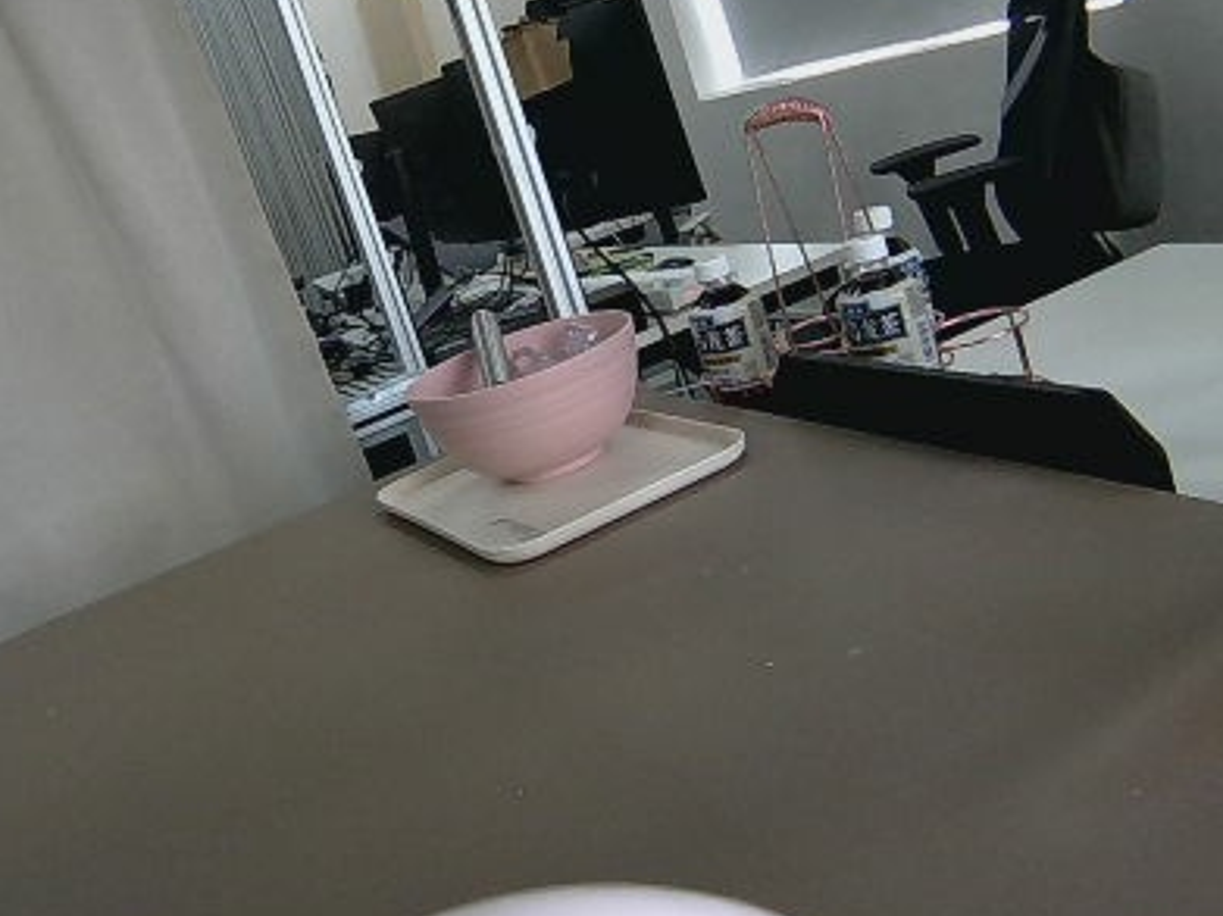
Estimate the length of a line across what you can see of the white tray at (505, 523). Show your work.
Real size ≈ 26.2 cm
Opposite edges: (424, 525), (743, 444)
Size in the image = √((743 − 424)² + (525 − 444)²) = 329 px
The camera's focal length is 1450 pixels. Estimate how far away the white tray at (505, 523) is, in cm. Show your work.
Distance from the camera = focal length × real size / size in the image = 1450 × 26.2 / 329 = 115.5 cm
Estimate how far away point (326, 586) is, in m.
1.095
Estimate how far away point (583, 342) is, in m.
1.250
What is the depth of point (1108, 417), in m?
0.803
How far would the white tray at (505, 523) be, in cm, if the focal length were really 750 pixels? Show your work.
Distance from the camera = focal length × real size / size in the image = 750 × 26.2 / 329 = 59.7 cm
